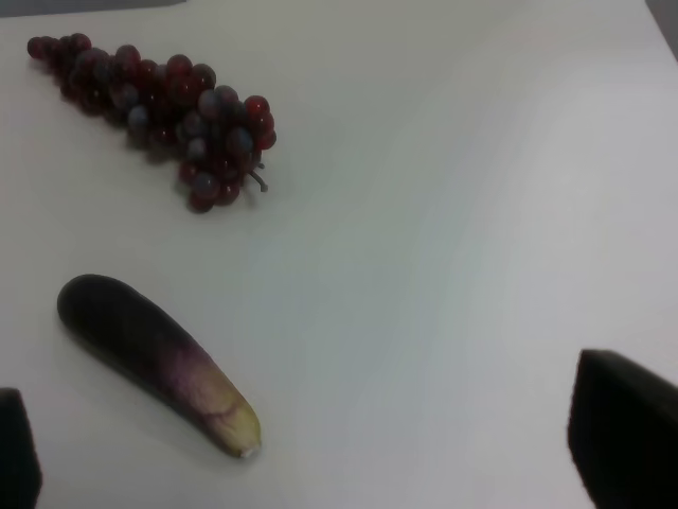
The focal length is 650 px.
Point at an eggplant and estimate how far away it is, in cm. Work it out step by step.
Position in the image: (117, 322)
Edge pixels: (146, 387), (187, 333)
Apparent size = sqrt((187 - 146)^2 + (387 - 333)^2) = 68 px
True size: about 3.9 cm
Depth = focal length * true size / apparent size = 650 * 3.9 / 68 = 37.3 cm
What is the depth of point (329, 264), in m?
0.448
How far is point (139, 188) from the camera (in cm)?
48.7
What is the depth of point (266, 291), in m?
0.437
